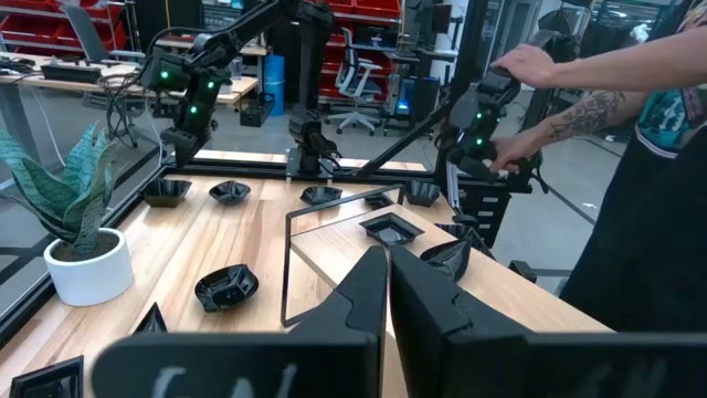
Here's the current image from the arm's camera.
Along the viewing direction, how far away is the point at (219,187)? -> 81.1 centimeters.
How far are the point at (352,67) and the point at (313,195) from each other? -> 347.7 centimeters.
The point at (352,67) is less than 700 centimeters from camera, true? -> Yes.
